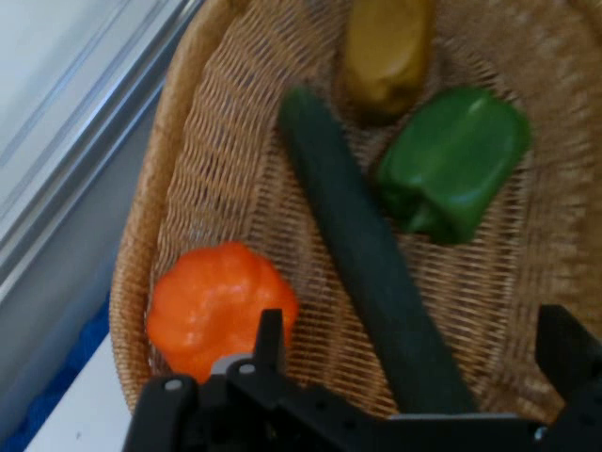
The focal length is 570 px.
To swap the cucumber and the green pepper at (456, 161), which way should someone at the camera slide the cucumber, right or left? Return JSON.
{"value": "right"}

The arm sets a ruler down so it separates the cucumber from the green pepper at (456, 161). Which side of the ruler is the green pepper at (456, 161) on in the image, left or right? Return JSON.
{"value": "right"}

